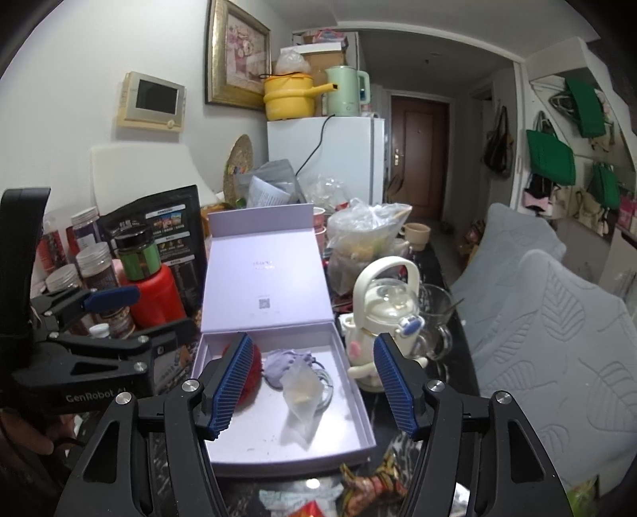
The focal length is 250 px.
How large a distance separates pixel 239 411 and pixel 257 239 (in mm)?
333

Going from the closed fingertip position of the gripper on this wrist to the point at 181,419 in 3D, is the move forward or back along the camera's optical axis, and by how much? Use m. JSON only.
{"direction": "back", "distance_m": 0.070}

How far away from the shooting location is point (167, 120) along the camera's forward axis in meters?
0.49

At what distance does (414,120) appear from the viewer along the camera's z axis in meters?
2.96

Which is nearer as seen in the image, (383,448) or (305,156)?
(383,448)

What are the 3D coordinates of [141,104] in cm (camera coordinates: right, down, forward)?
(-42.3, -41.1, 38.5)

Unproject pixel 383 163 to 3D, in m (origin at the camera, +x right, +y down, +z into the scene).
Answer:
(0.291, -0.447, 0.918)

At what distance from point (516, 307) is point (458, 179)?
3301 millimetres

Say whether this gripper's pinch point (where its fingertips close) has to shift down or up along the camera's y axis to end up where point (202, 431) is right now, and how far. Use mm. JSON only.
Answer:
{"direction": "down", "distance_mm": 17}

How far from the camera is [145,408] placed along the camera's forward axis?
0.208 ft

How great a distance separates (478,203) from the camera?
88.94 inches

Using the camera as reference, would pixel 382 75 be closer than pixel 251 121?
No

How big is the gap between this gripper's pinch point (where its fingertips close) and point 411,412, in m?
0.07

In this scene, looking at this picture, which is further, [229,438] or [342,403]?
[342,403]

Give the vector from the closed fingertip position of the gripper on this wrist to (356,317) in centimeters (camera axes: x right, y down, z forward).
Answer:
(5.0, 1.8, 15.3)

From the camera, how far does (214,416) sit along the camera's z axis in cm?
6.9

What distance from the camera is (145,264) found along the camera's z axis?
0.32 metres

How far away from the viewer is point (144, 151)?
46.5cm

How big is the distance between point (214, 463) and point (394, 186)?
156.08 inches

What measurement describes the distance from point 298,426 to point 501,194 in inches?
88.47

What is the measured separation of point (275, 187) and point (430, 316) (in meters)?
0.47

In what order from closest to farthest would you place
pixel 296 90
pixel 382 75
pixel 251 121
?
pixel 296 90 < pixel 251 121 < pixel 382 75

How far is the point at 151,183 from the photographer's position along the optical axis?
19.58 inches

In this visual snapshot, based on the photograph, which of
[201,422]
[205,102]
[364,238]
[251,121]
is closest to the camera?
[201,422]

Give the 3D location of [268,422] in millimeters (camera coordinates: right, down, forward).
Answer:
(-62, 207, 286)

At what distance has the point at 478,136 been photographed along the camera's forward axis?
2090 mm

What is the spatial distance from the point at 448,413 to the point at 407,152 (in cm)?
394.7
